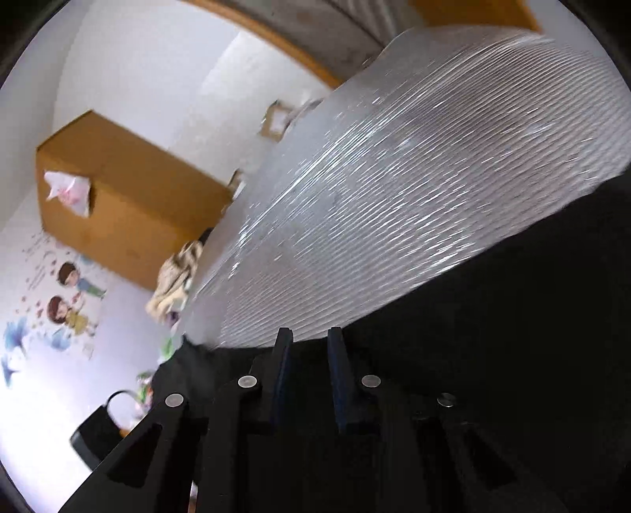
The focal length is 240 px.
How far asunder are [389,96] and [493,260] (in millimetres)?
233

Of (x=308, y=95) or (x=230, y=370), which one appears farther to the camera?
(x=308, y=95)

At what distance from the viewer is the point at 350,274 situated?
147 millimetres

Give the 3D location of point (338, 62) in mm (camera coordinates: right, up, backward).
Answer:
(148, 1228, -1042)

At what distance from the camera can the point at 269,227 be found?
29.7cm

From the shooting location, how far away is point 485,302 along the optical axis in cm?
7.8

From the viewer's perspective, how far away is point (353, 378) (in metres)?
0.075

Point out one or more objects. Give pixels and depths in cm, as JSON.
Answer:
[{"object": "dark garment", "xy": [493, 336], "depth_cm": 7.0}, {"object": "large cardboard box", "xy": [126, 197], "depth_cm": 94.6}]

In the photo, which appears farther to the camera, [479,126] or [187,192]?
[187,192]

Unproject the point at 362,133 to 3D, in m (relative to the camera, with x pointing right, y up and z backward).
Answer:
(0.050, 0.140, -0.217)

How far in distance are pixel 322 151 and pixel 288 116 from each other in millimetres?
996

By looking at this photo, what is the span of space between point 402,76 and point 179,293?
1.079 m

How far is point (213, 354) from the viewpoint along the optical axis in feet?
0.842

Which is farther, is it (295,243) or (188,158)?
(188,158)

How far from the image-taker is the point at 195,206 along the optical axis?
1.267 m

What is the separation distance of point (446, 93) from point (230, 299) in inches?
12.77

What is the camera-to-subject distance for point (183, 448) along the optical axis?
1.86 inches

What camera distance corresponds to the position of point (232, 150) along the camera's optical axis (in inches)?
52.69
